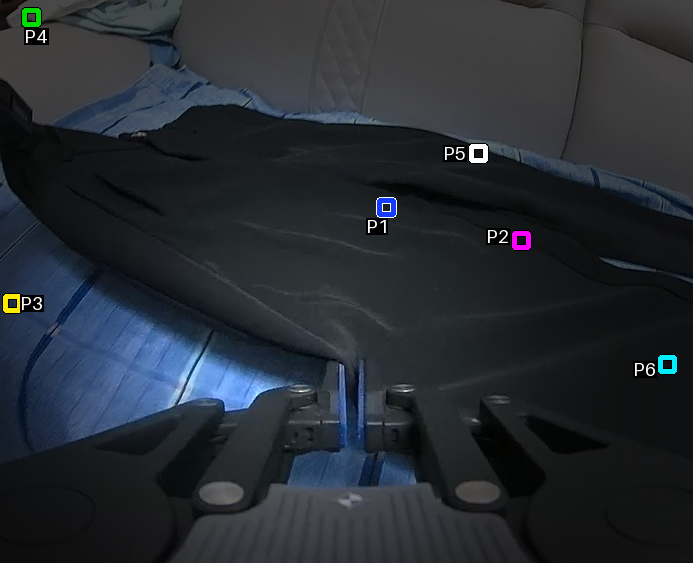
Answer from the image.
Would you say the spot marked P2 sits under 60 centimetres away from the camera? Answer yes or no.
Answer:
Yes
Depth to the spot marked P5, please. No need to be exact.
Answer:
Roughly 40 centimetres
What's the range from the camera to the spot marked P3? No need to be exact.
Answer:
Roughly 23 centimetres
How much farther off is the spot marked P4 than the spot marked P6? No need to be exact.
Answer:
Roughly 27 centimetres
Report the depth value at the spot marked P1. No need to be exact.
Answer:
Roughly 32 centimetres
